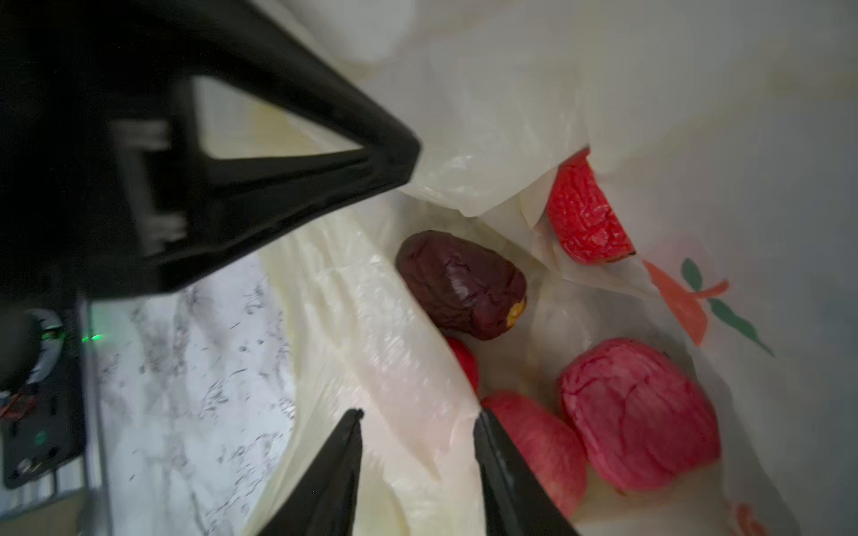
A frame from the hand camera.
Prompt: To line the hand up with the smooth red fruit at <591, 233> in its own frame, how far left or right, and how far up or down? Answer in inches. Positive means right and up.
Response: [3.8, 1.0]

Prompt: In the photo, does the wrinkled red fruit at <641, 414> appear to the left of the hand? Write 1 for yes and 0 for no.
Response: 0

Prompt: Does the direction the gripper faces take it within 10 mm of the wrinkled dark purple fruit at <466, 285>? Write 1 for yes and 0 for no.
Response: 0

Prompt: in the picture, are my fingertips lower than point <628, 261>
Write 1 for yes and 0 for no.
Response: 1

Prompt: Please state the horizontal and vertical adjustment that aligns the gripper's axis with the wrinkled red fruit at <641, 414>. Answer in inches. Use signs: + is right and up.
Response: [4.0, -1.3]

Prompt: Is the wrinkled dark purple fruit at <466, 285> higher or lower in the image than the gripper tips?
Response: higher

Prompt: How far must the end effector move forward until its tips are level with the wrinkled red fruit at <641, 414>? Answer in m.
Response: 0.033

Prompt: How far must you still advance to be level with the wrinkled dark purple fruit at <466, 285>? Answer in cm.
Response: 8.4

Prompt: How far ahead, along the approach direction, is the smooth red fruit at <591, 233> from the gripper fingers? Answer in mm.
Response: 97

